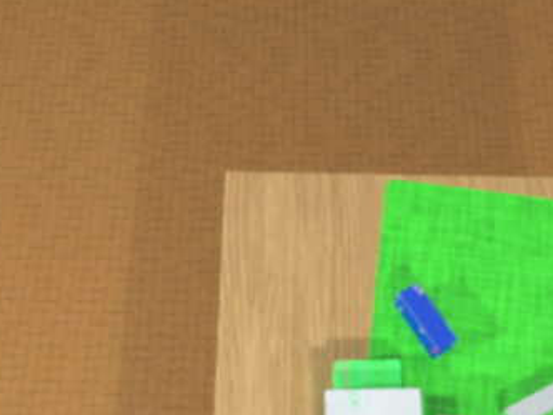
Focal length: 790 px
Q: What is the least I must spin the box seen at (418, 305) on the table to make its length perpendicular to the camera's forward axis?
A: ~59 deg
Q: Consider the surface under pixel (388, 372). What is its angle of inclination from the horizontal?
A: ~0 deg
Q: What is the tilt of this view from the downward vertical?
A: ~28 deg
